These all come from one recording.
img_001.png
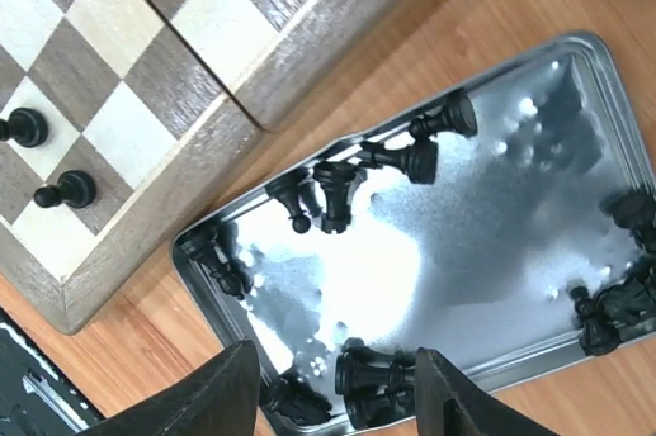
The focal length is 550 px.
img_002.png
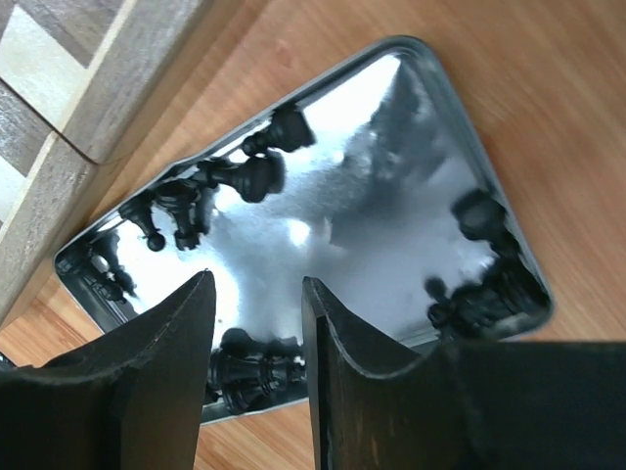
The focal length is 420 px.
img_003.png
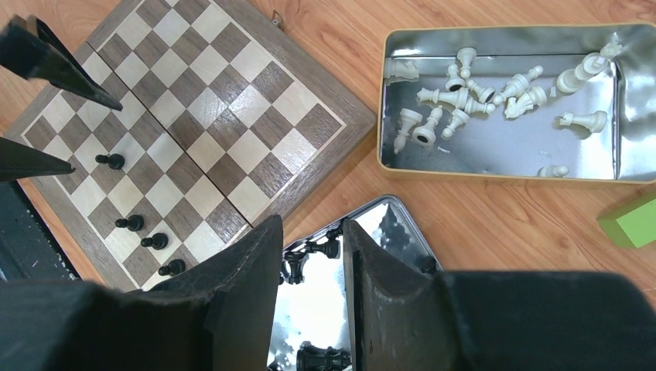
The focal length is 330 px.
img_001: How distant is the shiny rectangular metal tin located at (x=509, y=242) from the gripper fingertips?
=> 10.8 centimetres
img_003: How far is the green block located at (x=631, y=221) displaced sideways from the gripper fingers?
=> right 22.7 centimetres
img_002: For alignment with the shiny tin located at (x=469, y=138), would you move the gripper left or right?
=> right
